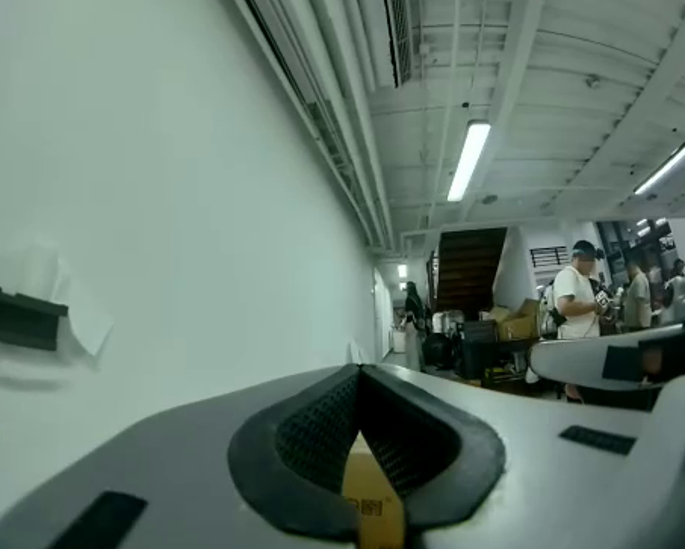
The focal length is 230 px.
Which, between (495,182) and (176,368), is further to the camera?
(495,182)

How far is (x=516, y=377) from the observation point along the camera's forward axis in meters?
2.37

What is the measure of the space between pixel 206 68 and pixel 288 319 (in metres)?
1.26

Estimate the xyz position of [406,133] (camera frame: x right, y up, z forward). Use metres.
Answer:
(0.598, 1.343, 1.895)

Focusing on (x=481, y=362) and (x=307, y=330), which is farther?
(x=481, y=362)

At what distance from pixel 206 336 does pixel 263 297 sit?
1.242 ft

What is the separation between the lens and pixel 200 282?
0.72 m

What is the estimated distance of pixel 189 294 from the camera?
2.214ft

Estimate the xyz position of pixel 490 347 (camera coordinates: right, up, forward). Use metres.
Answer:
(2.022, -1.046, 2.763)

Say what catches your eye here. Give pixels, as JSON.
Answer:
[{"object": "black holder", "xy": [24, 316]}]

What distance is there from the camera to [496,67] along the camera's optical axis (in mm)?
1090

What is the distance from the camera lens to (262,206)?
107.9 cm

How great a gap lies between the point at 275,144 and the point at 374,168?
102.4 centimetres

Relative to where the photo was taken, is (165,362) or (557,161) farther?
(557,161)

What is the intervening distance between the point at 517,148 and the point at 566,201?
183.6cm

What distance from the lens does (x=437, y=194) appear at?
2.70 m

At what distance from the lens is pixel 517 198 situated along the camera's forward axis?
2715 millimetres

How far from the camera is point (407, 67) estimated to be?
43.44 inches
